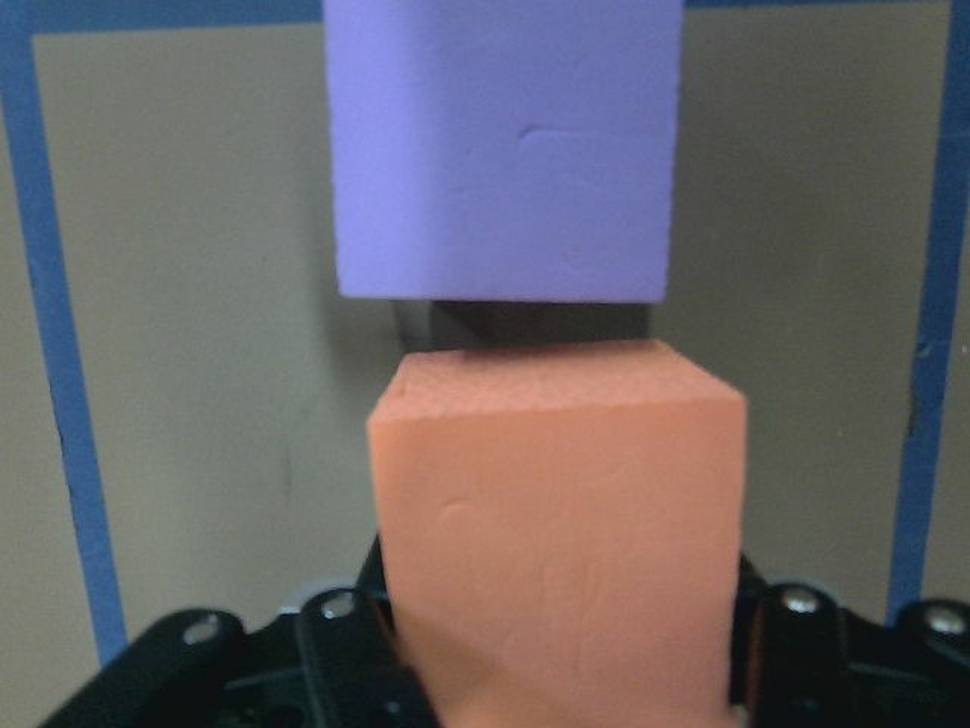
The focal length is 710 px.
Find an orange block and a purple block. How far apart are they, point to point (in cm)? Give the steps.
Orange block: pixel (560, 517), depth ≈ 11.4 cm
Purple block: pixel (500, 152), depth ≈ 12.2 cm
Offset across the image ≈ 6.2 cm
Depth offset = 12.2 − 11.4 = 0.8 cm
Distance = √(offset across the image² + depth offset²) = √(6.2² + 0.8²) = 6.3 cm
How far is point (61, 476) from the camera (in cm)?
20.2
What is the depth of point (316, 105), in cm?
18.0
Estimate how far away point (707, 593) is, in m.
0.111
